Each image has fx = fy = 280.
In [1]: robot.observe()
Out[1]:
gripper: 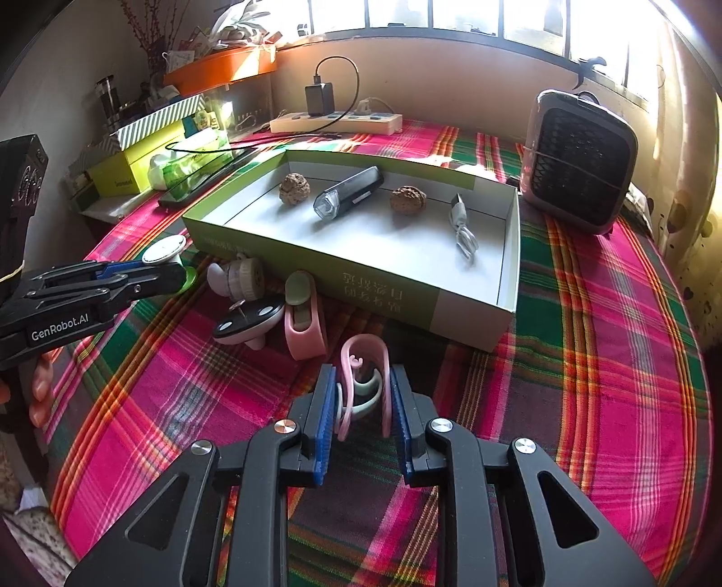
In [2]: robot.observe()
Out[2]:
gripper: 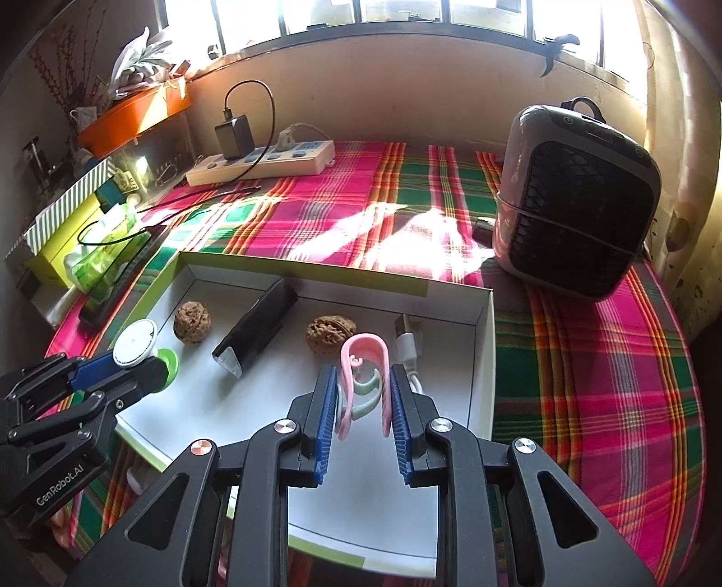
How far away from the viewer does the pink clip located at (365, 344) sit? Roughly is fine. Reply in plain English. The distance from the camera to the pink clip located at (365, 344) comes out to 0.13 meters.
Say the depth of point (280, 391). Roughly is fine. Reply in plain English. Point (280, 391) lies at roughly 0.15 meters from the camera.
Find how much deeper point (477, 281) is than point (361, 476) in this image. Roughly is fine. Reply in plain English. Compared with point (361, 476), point (477, 281) is farther from the lens by 0.07 meters.
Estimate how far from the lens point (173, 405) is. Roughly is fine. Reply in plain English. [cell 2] The distance from the camera to point (173, 405) is 0.15 meters.
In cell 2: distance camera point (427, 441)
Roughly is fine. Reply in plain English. The estimated depth of point (427, 441) from the camera is 0.07 meters.
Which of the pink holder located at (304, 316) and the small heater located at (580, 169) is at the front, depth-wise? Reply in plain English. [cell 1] Looking at the pink holder located at (304, 316) and the small heater located at (580, 169), the camera sits closer to the pink holder.
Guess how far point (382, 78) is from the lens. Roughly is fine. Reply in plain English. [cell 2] Along the camera's viewing axis, point (382, 78) is 0.34 meters out.
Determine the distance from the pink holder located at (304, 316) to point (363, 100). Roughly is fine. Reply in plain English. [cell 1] The estimated distance from point (363, 100) to the pink holder located at (304, 316) is 0.46 meters.
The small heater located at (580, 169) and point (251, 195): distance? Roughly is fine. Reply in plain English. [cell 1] A straight line from the small heater located at (580, 169) to point (251, 195) would be 0.32 meters long.
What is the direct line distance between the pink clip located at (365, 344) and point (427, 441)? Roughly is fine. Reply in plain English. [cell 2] Straight-line distance, the pink clip located at (365, 344) to point (427, 441): 0.06 meters.
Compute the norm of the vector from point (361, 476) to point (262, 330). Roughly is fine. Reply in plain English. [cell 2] The straight-line distance between point (361, 476) and point (262, 330) is 0.10 meters.
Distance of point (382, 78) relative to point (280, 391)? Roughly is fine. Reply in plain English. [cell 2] The distance of point (280, 391) from point (382, 78) is about 0.46 meters.
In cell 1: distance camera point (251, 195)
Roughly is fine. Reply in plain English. The estimated depth of point (251, 195) from the camera is 0.25 meters.
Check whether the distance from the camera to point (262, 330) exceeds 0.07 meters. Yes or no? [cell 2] Yes.
